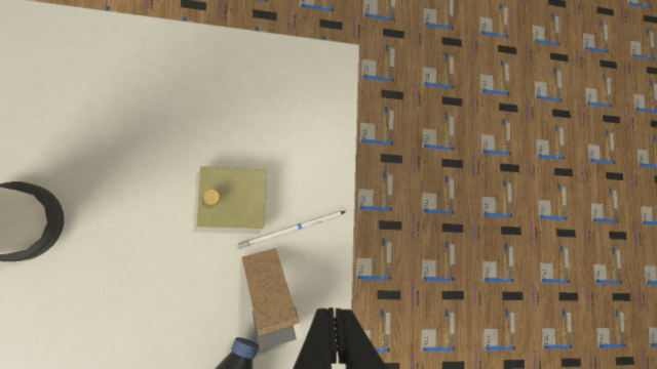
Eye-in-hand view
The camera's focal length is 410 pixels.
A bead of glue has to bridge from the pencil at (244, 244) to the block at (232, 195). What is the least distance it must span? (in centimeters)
0.8 centimetres
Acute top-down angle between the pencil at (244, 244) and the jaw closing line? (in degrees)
20 deg
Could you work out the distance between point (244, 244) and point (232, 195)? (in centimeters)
6.5 centimetres
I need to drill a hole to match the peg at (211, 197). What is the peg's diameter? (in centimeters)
1.8 centimetres
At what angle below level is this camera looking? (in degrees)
76 deg
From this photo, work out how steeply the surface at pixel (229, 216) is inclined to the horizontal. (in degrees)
0 deg
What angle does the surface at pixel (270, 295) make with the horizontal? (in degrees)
45 deg
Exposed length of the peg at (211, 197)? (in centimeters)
1.5 centimetres
